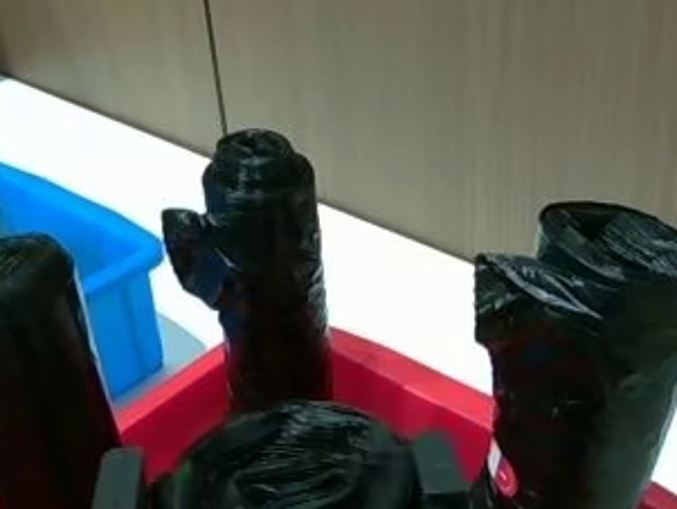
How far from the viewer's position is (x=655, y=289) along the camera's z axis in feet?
0.694

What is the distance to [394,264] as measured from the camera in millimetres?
532

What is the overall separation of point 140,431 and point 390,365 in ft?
0.315

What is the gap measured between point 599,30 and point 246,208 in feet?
0.680

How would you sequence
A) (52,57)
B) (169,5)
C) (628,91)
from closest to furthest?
(628,91)
(169,5)
(52,57)

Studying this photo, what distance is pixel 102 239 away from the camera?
1.481 feet

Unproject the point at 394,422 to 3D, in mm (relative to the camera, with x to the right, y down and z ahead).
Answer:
(20, 63, 344)

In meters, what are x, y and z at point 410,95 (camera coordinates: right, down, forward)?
(0.040, -0.090, 0.503)

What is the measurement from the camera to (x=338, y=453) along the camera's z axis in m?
0.161

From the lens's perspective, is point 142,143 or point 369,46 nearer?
point 369,46

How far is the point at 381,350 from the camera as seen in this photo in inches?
13.76

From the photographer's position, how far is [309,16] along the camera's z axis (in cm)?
52.8

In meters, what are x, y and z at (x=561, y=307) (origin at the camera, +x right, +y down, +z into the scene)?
(0.053, 0.012, 0.222)

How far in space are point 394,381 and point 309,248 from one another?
0.070 meters

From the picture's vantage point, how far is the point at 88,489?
256 mm

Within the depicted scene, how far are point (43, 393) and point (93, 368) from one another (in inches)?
0.73

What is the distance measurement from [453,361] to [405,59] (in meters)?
0.166

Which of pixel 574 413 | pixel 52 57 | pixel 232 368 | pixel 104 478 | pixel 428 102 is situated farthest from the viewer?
pixel 52 57

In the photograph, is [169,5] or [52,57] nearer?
[169,5]

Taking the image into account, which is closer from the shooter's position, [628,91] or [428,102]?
[628,91]

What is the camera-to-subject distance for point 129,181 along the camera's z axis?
64.8 centimetres

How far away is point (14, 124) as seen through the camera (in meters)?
0.755
